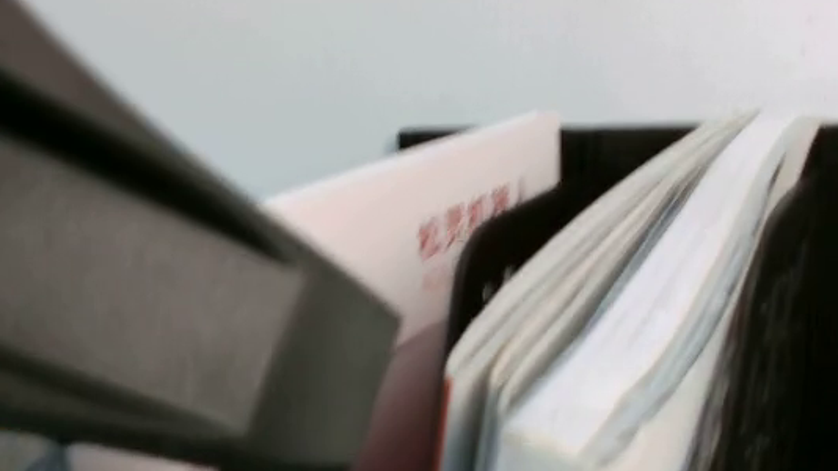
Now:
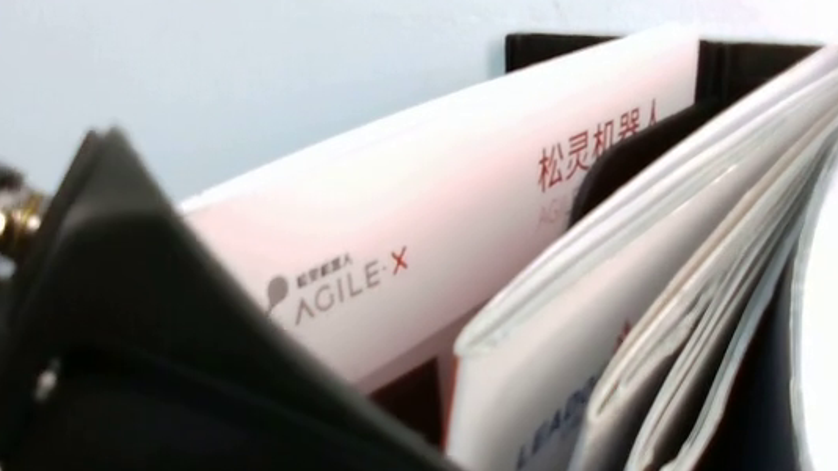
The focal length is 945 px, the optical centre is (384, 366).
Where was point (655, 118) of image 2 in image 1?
[522, 197]
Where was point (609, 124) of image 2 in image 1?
[481, 200]
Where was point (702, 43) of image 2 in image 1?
[562, 131]
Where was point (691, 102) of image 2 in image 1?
[556, 181]
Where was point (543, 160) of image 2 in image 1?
[422, 233]
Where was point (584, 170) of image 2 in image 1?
[461, 242]
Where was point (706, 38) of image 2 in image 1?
[567, 127]
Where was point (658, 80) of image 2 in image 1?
[523, 162]
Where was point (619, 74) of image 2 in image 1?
[486, 157]
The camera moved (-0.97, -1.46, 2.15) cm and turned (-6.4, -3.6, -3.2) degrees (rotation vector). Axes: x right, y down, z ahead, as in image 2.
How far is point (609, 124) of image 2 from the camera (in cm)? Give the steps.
In image 1: (481, 200)
Lens distortion: small
Without the rotation = (481, 200) rotated by (6.4, 3.6, 3.2) degrees = (557, 94)
Disparity in x = 557 - 609 = -52 px
Pixels from centre = 557 - 384 = 173 px
Depth = (focal length × move right - pixels from centre × move ahead) / disparity = (945 × (-0.97) - 173 × 2.15) / (-52) = (-916.65 - 371.95) / (-52) = -1288.6 / (-52) = 24.8 cm
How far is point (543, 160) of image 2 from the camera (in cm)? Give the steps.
In image 1: (422, 233)
Lens distortion: small
Without the rotation = (422, 233) rotated by (6.4, 3.6, 3.2) degrees = (494, 126)
Disparity in x = 494 - 543 = -49 px
Pixels from centre = 494 - 384 = 110 px
Depth = (focal length × move right - pixels from centre × move ahead) / disparity = (945 × (-0.97) - 110 × 2.15) / (-49) = (-916.65 - 236.5) / (-49) = -1153.15 / (-49) = 23.5 cm
